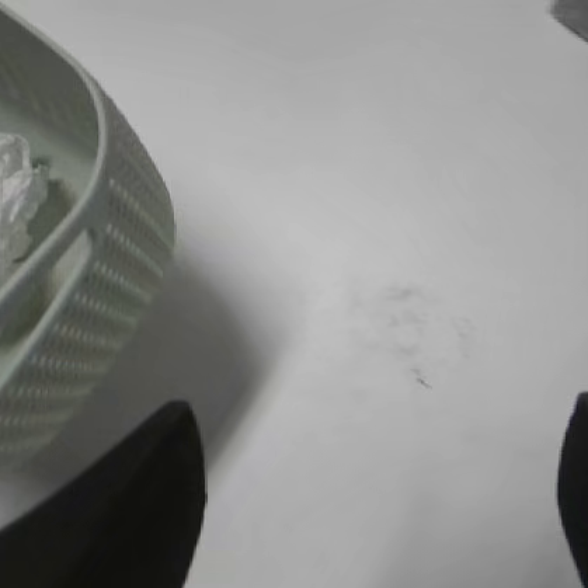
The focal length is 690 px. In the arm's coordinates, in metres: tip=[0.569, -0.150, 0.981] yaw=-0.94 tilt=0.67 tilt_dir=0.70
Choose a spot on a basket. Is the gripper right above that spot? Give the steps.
Basket: at (107, 267)
Where the gripper would land: (397, 471)
Offset right in the image ≈ -0.080 m
Offset up in the image ≈ 0.056 m
Image right, in the arm's axes = (cos(yaw), sin(yaw)) = (cos(-0.94), sin(-0.94)) = (0.590, -0.808)
Image up, in the arm's axes = (-sin(yaw), cos(yaw)) = (0.808, 0.590)
Move = offset right * image right + offset up * image up = -0.080 * (0.590, -0.808) + 0.056 * (0.808, 0.590) = (-0.002, 0.098) m
New position = tip + move = (0.569, -0.150) + (-0.002, 0.098) = (0.567, -0.052) m
Distance to move = sqrt((-0.002)^2 + 0.098^2) = 0.098 m
Lined up (within 0.02 m)? 0.098 >= 0.02, so no
